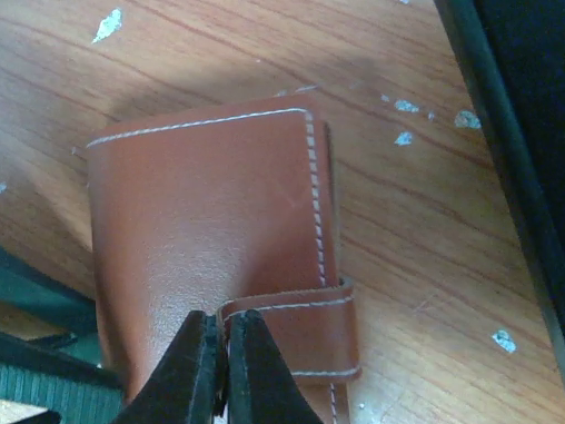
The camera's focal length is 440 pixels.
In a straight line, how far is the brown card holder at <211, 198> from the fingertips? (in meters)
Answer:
0.038 meters
